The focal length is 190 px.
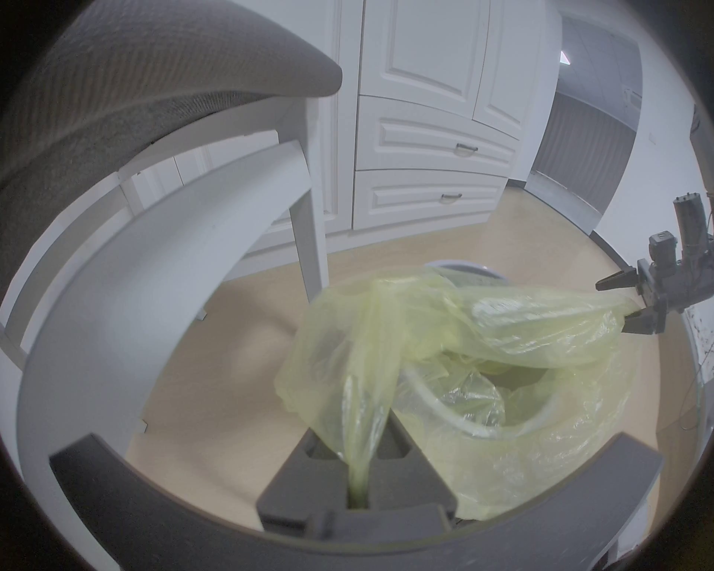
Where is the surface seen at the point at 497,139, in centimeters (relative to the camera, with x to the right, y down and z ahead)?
(53.6, -55.8, 51.7)

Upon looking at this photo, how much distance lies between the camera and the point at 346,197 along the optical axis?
498mm

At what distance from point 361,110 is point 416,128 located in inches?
6.53

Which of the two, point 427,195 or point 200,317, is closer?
point 200,317

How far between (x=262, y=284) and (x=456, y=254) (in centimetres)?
67.5

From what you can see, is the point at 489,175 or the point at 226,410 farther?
the point at 489,175

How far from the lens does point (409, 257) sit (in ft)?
2.103

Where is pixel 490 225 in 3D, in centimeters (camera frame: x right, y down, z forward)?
(71.4, -32.4, 87.8)

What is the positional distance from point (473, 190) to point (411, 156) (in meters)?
0.381

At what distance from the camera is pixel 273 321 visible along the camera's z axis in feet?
1.483

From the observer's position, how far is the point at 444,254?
2.180ft

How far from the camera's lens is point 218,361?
1.200 feet

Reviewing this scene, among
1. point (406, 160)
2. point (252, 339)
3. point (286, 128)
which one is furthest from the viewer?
point (406, 160)

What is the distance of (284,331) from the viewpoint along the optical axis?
43.5 centimetres

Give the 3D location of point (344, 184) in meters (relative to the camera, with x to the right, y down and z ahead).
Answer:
(-0.032, -0.266, 0.470)

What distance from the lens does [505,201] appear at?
1.217m

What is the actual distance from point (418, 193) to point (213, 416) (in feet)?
2.660

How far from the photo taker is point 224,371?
0.353 meters

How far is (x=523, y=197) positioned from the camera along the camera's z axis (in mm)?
1431

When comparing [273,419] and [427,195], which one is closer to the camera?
[273,419]

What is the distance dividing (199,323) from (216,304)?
7.4 cm

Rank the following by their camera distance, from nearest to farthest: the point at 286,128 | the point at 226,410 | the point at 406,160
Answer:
the point at 286,128 → the point at 226,410 → the point at 406,160

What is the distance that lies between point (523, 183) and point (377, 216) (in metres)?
2.396
